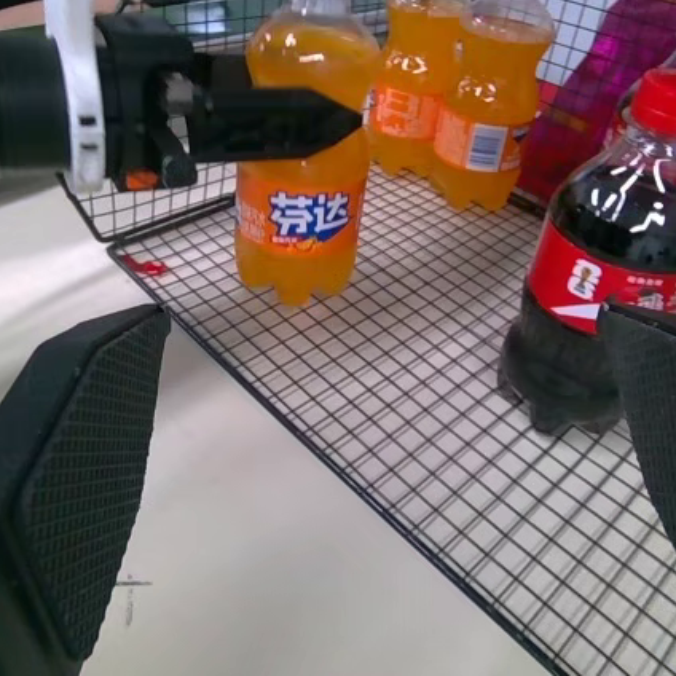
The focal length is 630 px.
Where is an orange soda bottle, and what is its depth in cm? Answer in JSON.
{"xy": [507, 34], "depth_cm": 36.9}
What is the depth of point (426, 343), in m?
0.33
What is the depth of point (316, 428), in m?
0.28
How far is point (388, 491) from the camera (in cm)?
25.4
